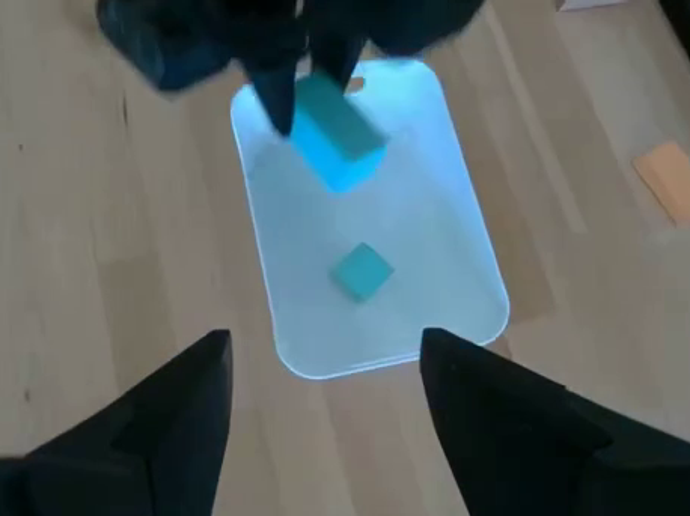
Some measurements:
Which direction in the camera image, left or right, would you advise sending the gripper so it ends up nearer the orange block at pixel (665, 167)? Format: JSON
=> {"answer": "right"}
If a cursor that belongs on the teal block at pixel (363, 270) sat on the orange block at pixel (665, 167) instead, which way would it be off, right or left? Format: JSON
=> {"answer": "right"}
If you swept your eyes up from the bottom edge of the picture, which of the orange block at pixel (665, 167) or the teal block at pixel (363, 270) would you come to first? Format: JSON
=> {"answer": "the teal block"}
